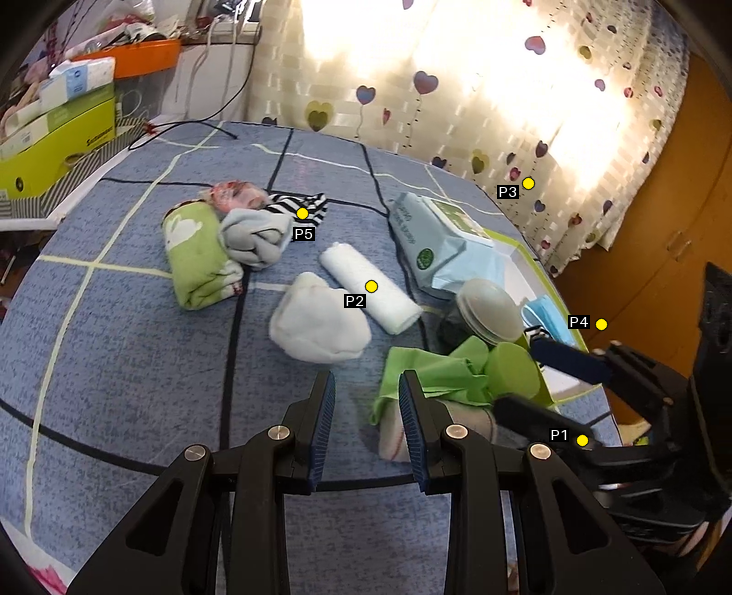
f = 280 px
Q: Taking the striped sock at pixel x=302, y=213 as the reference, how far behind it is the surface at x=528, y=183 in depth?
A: From the camera, the surface at x=528, y=183 is more distant than the striped sock at pixel x=302, y=213 by 53.2 cm.
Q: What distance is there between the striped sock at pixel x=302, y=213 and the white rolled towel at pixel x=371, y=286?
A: Going straight from the striped sock at pixel x=302, y=213 to the white rolled towel at pixel x=371, y=286 covers 10.4 cm.
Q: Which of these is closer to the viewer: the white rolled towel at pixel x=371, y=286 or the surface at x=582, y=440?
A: From the camera's viewpoint, the closer of the white rolled towel at pixel x=371, y=286 and the surface at x=582, y=440 is the surface at x=582, y=440.
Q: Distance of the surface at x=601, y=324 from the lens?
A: From the viewpoint of this photo, the surface at x=601, y=324 is 80.4 cm away.
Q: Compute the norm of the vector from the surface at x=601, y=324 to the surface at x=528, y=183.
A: The surface at x=601, y=324 and the surface at x=528, y=183 are 61.3 cm apart.
